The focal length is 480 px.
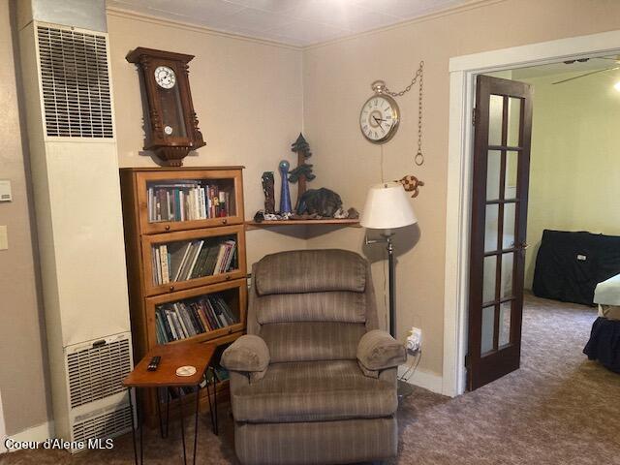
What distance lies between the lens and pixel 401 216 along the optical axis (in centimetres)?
282

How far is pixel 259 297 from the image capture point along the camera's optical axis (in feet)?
9.36

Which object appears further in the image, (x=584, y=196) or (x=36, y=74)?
(x=584, y=196)

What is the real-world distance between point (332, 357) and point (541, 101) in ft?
14.2

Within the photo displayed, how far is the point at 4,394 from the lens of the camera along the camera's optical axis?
8.13 feet

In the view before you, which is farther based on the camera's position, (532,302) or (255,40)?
(532,302)

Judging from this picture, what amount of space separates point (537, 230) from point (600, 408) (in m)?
3.03

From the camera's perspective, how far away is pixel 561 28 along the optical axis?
241cm

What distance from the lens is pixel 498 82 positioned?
295cm

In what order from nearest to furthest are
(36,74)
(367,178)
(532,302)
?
(36,74) → (367,178) → (532,302)

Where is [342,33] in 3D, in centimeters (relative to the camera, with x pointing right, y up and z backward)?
(22, 134, -324)

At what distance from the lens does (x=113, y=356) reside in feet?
8.36

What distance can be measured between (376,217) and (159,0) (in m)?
1.68

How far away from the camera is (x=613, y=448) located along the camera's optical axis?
2.48m

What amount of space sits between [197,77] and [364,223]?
141 centimetres

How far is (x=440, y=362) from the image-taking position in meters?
3.10

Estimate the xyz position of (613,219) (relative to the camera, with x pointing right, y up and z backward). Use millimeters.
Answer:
(3184, 137, -5051)

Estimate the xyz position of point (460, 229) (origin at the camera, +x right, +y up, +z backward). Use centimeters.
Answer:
(91, 2, -292)

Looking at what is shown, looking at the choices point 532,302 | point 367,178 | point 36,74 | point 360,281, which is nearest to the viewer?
point 36,74

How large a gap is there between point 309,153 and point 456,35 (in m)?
1.35

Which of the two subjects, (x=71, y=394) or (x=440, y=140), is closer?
(x=71, y=394)

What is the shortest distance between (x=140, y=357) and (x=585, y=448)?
2.43m

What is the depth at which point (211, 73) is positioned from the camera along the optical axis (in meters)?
3.13
